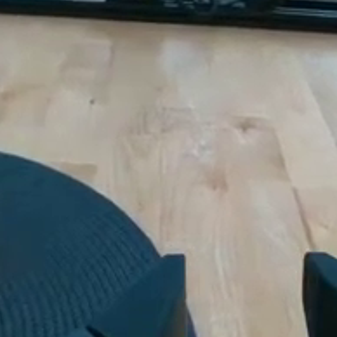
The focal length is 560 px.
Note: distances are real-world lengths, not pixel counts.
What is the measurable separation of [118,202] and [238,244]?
8.5 cm

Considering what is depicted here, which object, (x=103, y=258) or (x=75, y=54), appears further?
(x=75, y=54)

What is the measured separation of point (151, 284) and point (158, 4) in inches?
23.06

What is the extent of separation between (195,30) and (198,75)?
0.11 metres

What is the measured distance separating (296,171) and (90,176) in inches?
5.92

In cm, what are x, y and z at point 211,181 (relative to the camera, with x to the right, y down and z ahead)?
(3.1, 0.9, 40.0)

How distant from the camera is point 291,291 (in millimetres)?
320

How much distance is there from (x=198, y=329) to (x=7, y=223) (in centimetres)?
13.6

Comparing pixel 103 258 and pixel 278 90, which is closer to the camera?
pixel 103 258

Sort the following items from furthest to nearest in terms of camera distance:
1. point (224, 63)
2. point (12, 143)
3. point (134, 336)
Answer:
1. point (224, 63)
2. point (12, 143)
3. point (134, 336)

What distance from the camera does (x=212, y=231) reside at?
35.7cm

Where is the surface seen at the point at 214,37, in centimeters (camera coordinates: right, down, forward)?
(5.0, -14.2, 61.2)

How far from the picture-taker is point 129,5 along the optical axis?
2.076ft

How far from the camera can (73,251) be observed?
0.33 m

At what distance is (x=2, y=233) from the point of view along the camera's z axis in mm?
340

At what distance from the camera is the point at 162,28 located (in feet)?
2.05

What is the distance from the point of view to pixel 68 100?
0.48 meters

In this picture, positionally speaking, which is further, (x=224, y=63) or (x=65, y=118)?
(x=224, y=63)

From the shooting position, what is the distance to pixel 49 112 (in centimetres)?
46.4

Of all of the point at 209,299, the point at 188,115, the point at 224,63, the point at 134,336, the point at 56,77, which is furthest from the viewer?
the point at 224,63

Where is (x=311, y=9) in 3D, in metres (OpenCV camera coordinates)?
(0.168, -0.185, 0.652)

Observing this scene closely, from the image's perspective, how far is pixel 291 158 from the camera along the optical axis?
1.408ft

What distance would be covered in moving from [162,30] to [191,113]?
18.0 cm
